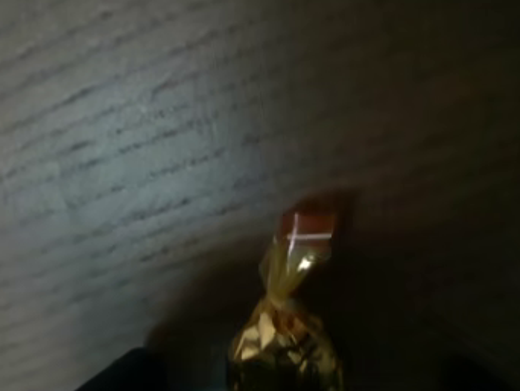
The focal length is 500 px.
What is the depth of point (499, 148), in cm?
8.8
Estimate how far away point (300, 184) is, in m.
0.088
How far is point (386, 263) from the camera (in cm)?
9.2
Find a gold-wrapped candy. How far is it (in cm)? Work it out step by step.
Location: (285, 376)
Edges: (236, 336), (327, 336)
Apparent span = 327 - 236 = 91 px
Real span ≈ 1.6 cm
Distance from the camera = focal length × real span / apparent span = 500 × 1.6 / 91 = 8.8 cm
